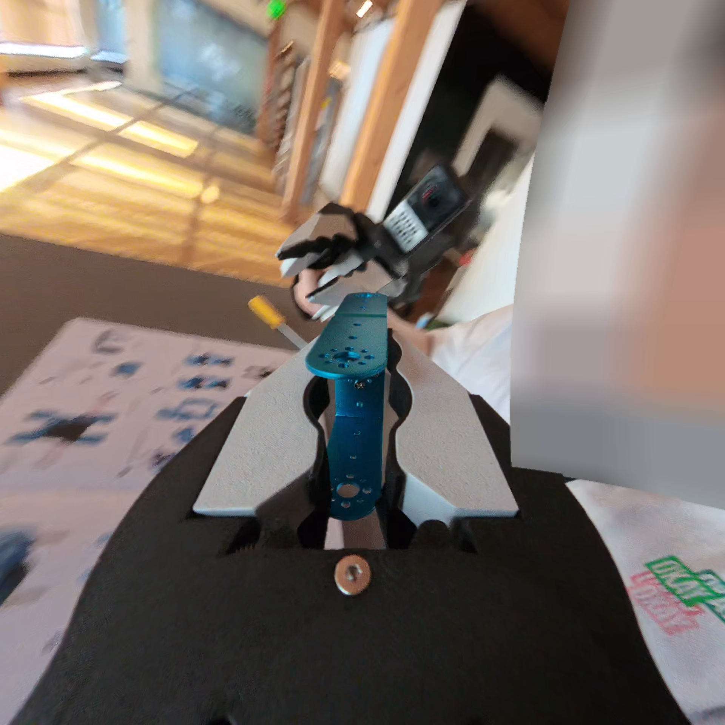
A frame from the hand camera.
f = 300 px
camera to the white paper sheet near (117, 392) distance pls
Measure in cm. Digits only.
30.4
Order the spot at (261, 190) and the dark table near (98, 275) by distance to the camera: which is closest?
dark table near (98, 275)
Could you figure out which of the white shirt near (644, 572) and the blue metal bracket near (355, 439) is farther away?
white shirt
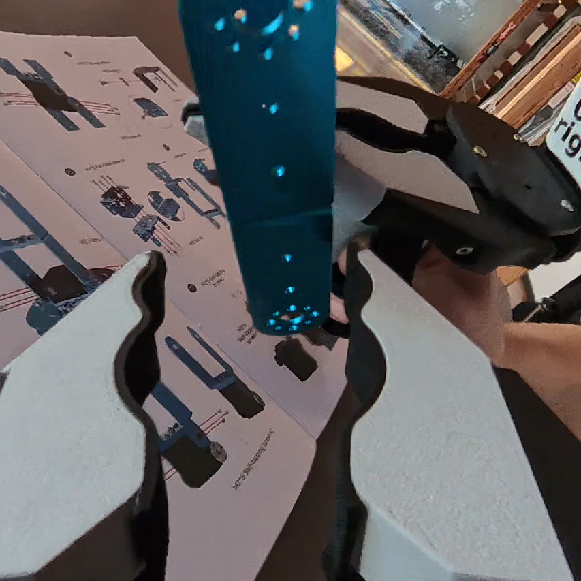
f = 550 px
camera to the spot at (139, 563) distance pls
Measure in cm. Digits only.
7.5
Order the spot at (130, 163) and the spot at (409, 442) by distance to the camera: which is closest?
spot at (409, 442)
Could you figure out which of the spot at (125, 395) and the spot at (500, 188) is farther away?
spot at (500, 188)
